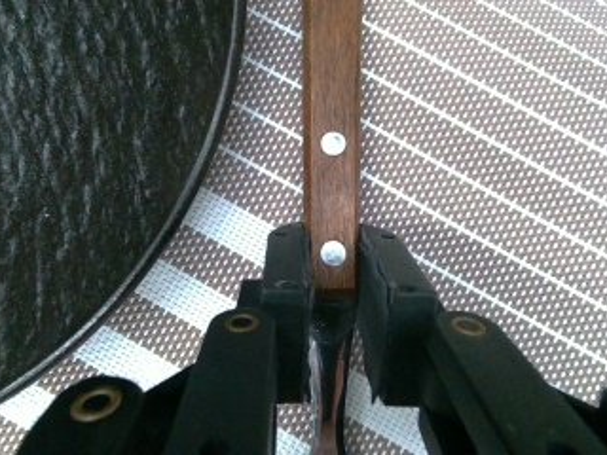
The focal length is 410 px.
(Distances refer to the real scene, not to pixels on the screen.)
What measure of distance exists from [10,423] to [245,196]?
0.294 ft

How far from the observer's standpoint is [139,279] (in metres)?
0.089

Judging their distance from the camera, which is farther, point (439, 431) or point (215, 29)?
point (215, 29)

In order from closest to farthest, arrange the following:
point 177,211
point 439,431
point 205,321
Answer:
point 439,431, point 177,211, point 205,321

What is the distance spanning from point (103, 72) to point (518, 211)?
0.382 feet

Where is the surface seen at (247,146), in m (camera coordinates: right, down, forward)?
(-0.016, -0.023, 0.116)

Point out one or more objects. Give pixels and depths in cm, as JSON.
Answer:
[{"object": "striped placemat", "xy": [505, 143], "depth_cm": 11.8}, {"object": "dark round plate", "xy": [31, 190], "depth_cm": 10.0}, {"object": "riveted wooden handle", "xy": [331, 114], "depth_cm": 8.8}]

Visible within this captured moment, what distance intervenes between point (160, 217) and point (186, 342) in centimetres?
4.0

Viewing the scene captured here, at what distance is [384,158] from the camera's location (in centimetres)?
11.7

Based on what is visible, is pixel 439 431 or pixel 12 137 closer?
pixel 439 431

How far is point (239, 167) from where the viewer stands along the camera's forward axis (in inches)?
4.55

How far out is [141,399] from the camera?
0.055 meters

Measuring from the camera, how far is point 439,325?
0.068m

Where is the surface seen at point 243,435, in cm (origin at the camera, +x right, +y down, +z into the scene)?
(-0.7, 2.3, 4.6)

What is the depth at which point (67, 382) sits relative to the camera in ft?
0.363

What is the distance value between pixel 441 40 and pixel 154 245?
98 mm

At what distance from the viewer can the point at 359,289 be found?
8.9 cm

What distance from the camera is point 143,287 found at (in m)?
0.113
